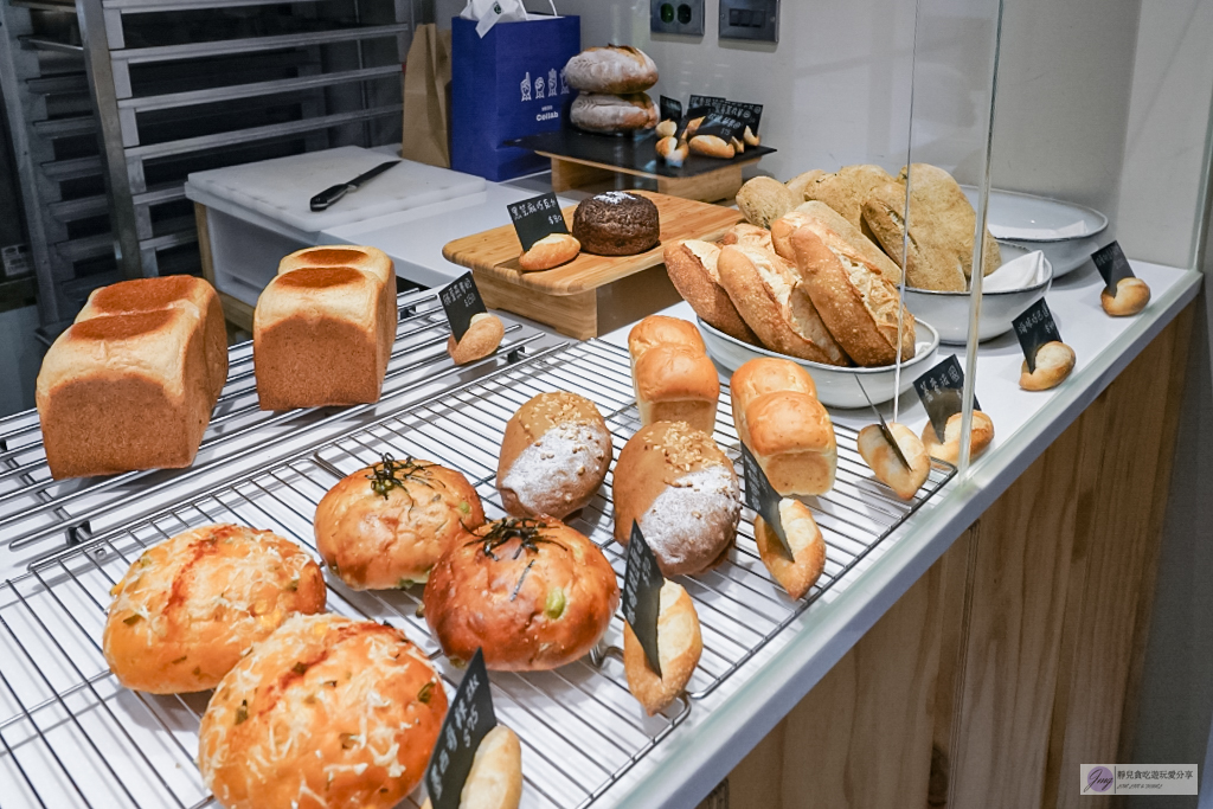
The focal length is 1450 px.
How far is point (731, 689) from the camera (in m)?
0.849
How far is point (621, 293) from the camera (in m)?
1.390
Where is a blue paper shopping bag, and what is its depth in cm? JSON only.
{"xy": [508, 91], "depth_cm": 198.7}
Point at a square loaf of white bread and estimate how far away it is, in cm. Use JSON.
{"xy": [124, 393], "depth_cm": 108.1}
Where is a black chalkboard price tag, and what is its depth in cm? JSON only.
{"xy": [643, 596], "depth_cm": 84.0}
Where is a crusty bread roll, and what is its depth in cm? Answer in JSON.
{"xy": [205, 605], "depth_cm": 83.9}
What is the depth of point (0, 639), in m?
0.898
